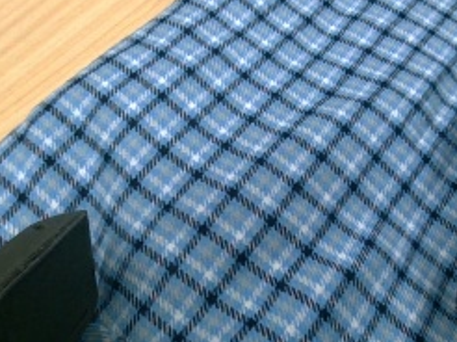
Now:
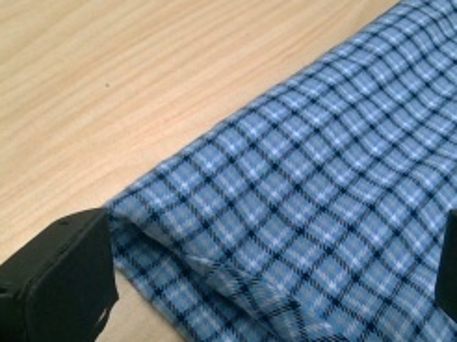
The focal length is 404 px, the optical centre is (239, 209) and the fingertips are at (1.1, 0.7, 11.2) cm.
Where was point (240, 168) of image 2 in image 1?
[64, 170]
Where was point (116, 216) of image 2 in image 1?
out of view
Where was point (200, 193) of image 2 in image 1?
[13, 220]
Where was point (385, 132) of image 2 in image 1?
[264, 79]
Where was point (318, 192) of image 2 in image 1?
[163, 184]
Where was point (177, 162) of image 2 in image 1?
out of view
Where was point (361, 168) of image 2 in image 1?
[227, 136]
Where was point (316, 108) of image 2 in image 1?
[164, 64]
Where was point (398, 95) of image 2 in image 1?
[285, 24]
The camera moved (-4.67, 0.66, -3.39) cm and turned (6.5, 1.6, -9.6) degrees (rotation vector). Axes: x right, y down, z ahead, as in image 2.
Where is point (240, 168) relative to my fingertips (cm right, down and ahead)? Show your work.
Same point in image 1: (64, 170)
Lens distortion: small
Corrected for the turn = (64, 170) rotated by (-6.5, -1.6, 9.6) degrees = (57, 186)
Parallax in x = 57 − 240 = -183 px
Pixels from centre = 57 − 239 = -182 px
Depth = (focal length × move right − pixels from centre × move ahead) / parallax = (404 × (-4.67) − (-182) × (-3.39)) / (-183) = (-1886.68 − 616.98) / (-183) = -2503.66 / (-183) = 13.7 cm
Right of the camera = (x − centre x) × depth / focal length = (240 − 239) × 13.7 / 404 = 0.0 cm
Down from the camera = (y − centre y) × depth / focal length = (168 − 209) × 13.7 / 404 = -1.4 cm
From the fingertips = (right, down, depth) − fingertips = (0.0, -1.4, 13.7) − (1.1, 0.7, 11.2) = (-1.1, -2.1, 2.5) cm
Between the fingers? no
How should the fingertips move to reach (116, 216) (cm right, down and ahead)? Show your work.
Same point in image 1: out of view, so can't triangulate
Depth ≈ 12.4 cm
Right of the camera = (x − centre x) × depth / focal length = (116 − 239) × 12.4 / 404 = -3.8 cm
Down from the camera = (y − centre y) × depth / focal length = (216 − 209) × 12.4 / 404 = 0.2 cm
From the fingertips = (right, down, depth) − fingertips = (-3.8, 0.2, 12.4) − (1.1, 0.7, 11.2) = (-4.9, -0.5, 1.2) cm
Between the fingers? maybe
